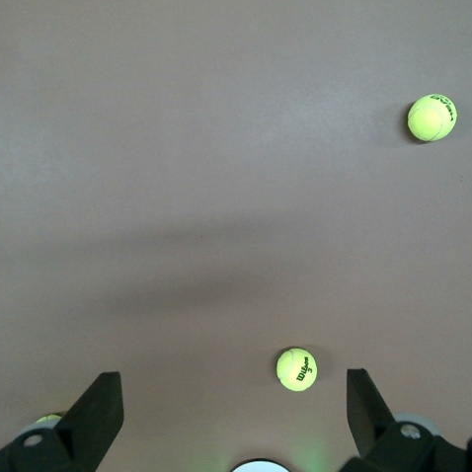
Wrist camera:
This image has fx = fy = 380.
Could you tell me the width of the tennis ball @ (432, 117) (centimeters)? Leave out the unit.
6.6

